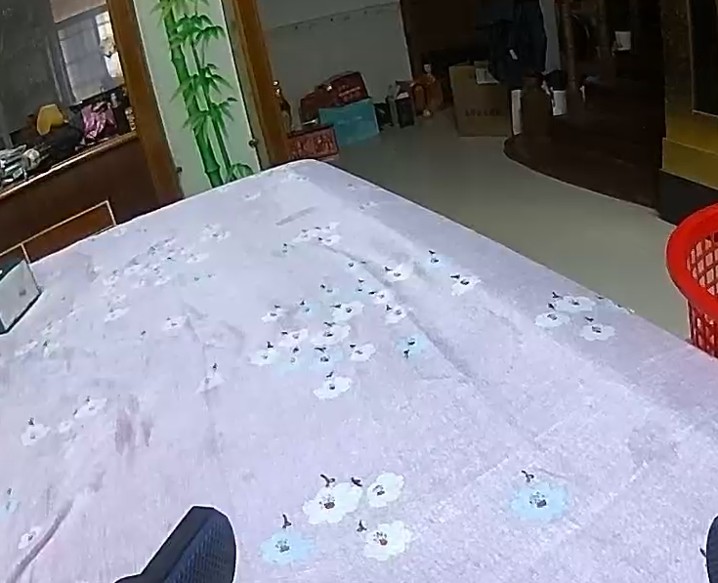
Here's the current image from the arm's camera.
[request] Check whether the point at 529,0 lies at a greater depth than the point at 471,359. (yes/no)
[reply] Yes
[request] Would the point at 506,138 be more than 6 feet from the camera in this shot? (yes/no)
[reply] Yes
[request] is the point at 607,504 closer than 0.5 feet to the camera
(yes/no)
[reply] No
